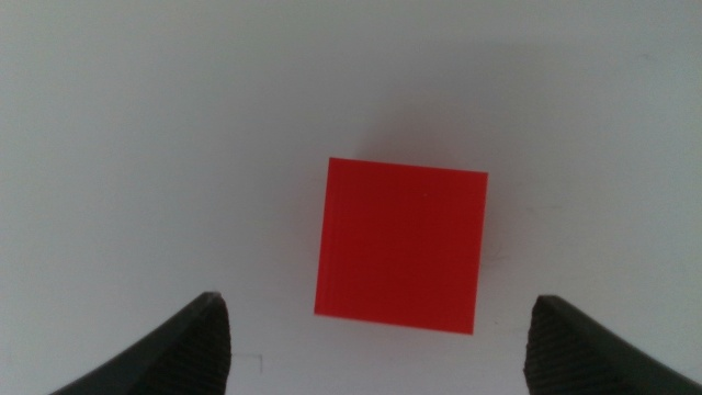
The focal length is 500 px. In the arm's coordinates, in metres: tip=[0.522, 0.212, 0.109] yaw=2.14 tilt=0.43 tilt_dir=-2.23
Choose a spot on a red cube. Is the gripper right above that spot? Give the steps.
Red cube: pixel (400, 245)
Spot straight below the gripper: (391, 304)
Offset right in the image ≈ 0.002 m
Offset up in the image ≈ 0.019 m
Image right, in the arm's axes = (cos(yaw), sin(yaw)) = (cos(2.14), sin(2.14)) = (-0.539, 0.842)
Image up, in the arm's axes = (-sin(yaw), cos(yaw)) = (-0.842, -0.539)
Move = offset right * image right + offset up * image up = 0.002 * (-0.539, 0.842) + 0.019 * (-0.842, -0.539) = (-0.017, -0.009) m
New position = tip + move = (0.522, 0.212) + (-0.017, -0.009) = (0.505, 0.203) m
Length of the move = sqrt((-0.017)^2 + (-0.009)^2) = 0.019 m
Lined up (within 0.02 m)? 0.019 < 0.02, so yes
